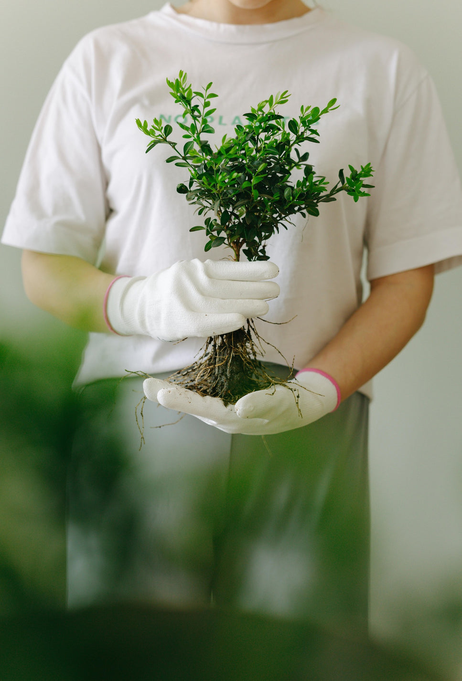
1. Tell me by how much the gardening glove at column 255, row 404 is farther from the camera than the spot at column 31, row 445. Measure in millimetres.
374
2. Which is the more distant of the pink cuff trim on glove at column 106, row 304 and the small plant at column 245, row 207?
pink cuff trim on glove
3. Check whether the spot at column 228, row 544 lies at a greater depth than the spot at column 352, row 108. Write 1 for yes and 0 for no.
0
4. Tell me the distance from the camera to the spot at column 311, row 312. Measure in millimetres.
1006
